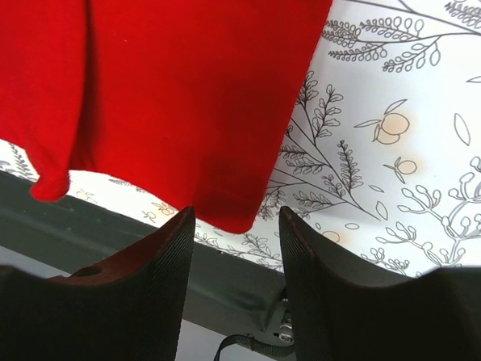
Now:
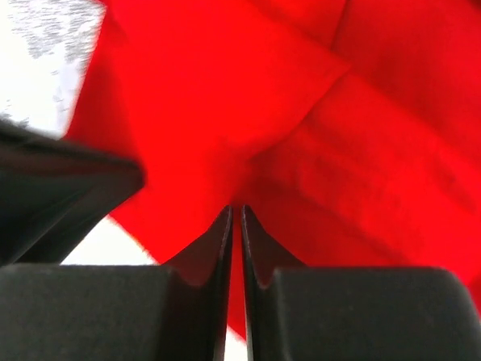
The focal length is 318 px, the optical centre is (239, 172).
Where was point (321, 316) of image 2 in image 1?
on the gripper
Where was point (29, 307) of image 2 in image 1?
on the gripper
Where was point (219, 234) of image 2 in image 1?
on the gripper
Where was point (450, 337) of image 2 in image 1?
on the gripper
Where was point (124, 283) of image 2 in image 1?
on the gripper
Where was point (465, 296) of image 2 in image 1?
on the gripper
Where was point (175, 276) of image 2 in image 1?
on the gripper
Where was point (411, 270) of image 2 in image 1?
on the gripper
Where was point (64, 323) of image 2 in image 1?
on the gripper
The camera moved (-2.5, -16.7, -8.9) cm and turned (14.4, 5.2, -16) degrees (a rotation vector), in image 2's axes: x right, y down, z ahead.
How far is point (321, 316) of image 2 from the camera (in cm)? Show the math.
In image 1: it moves with the camera, so can't triangulate
Depth ≈ 3.1 cm
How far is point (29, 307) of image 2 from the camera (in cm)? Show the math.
In image 1: it moves with the camera, so can't triangulate
Depth ≈ 3.1 cm
